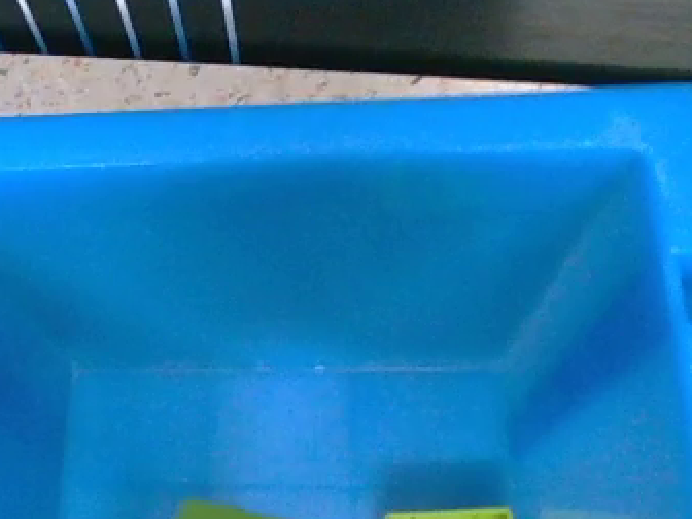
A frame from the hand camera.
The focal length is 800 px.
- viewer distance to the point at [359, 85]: 11.1 inches.
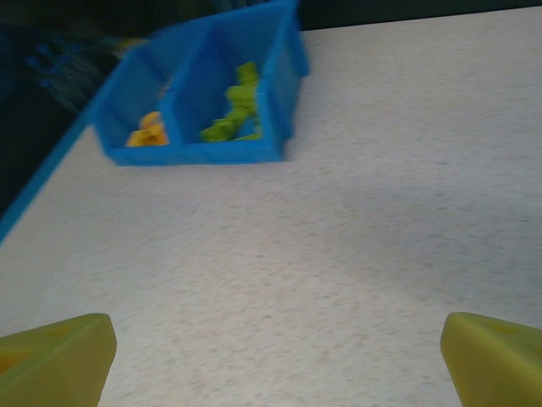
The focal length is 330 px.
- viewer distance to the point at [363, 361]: 12.4 inches.
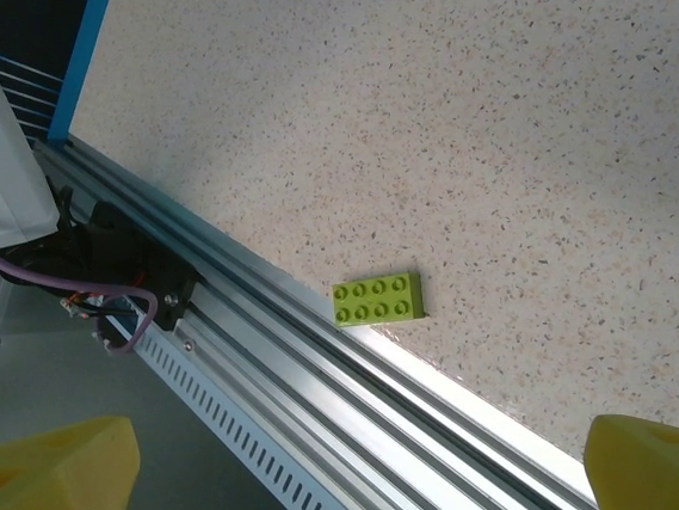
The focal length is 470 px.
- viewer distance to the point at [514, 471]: 11.3 inches.
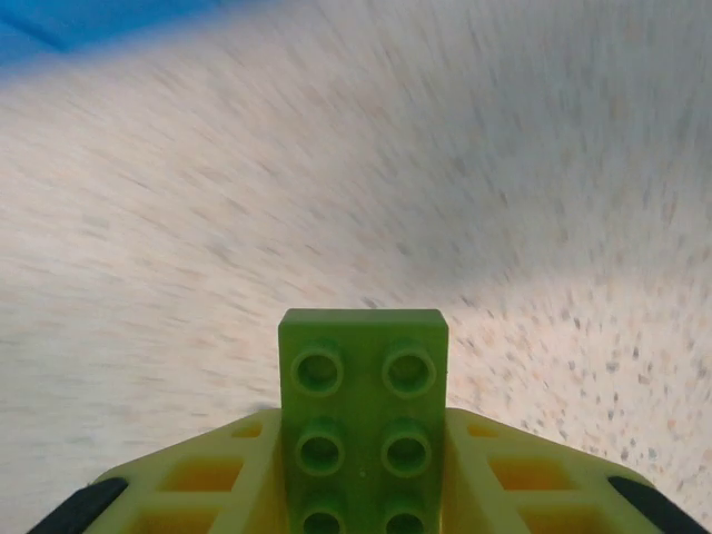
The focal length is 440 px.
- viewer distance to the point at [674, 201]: 6.5 inches.
